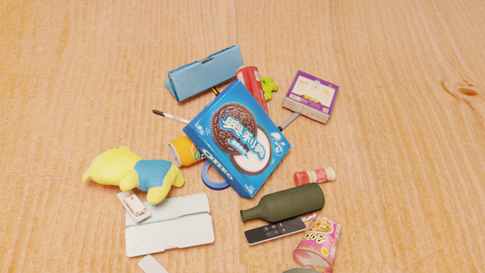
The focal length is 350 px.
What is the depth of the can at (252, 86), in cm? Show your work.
Edge pixels: (255, 66), (268, 115)
True span ≈ 14.5 cm
Span in the image = sqrt((268 - 255)^2 + (115 - 66)^2) = 51 px
Distance = focal length * true span / span in the image = 350 * 14.5 / 51 = 99.5 cm
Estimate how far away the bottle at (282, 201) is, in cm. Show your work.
Edge pixels: (240, 217), (323, 193)
True span ≈ 21.2 cm
Span in the image = sqrt((323 - 240)^2 + (217 - 193)^2) = 86 px
Distance = focal length * true span / span in the image = 350 * 21.2 / 86 = 86.3 cm
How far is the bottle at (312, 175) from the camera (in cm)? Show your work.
Edge pixels: (293, 179), (335, 173)
True span ≈ 11.2 cm
Span in the image = sqrt((335 - 293)^2 + (179 - 173)^2) = 42 px
Distance = focal length * true span / span in the image = 350 * 11.2 / 42 = 93.3 cm
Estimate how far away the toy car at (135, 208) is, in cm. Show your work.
Edge pixels: (123, 191), (144, 219)
True span ≈ 8.2 cm
Span in the image = sqrt((144 - 123)^2 + (219 - 191)^2) = 35 px
Distance = focal length * true span / span in the image = 350 * 8.2 / 35 = 82.0 cm
